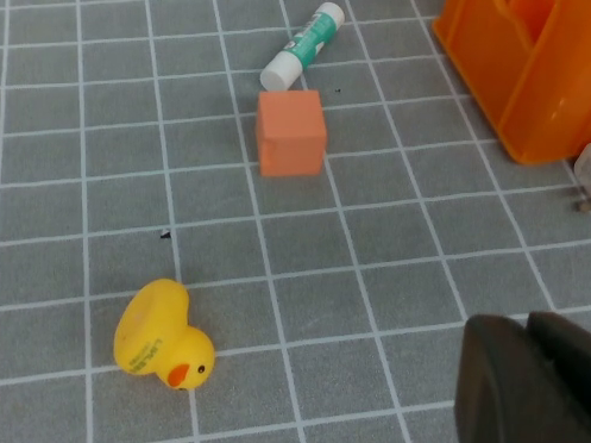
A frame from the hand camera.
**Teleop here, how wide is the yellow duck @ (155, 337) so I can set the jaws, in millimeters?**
48 millimeters

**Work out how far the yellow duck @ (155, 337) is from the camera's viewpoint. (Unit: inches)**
13.2 inches

